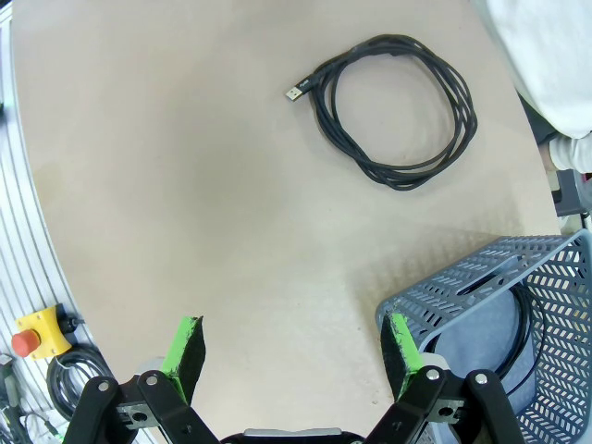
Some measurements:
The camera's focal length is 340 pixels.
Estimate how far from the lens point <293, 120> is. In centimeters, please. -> 32.5 centimeters
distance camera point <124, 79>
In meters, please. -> 0.306 meters
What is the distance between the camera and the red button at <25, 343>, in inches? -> 13.7 inches
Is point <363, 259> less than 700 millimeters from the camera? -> yes
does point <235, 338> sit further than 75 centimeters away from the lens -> no
